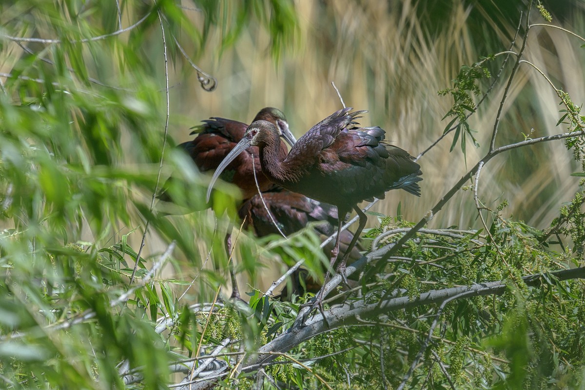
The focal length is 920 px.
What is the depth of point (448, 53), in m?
2.18
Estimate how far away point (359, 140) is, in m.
1.56
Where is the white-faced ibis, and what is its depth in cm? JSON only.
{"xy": [333, 166], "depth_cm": 153.5}
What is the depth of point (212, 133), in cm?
189.6
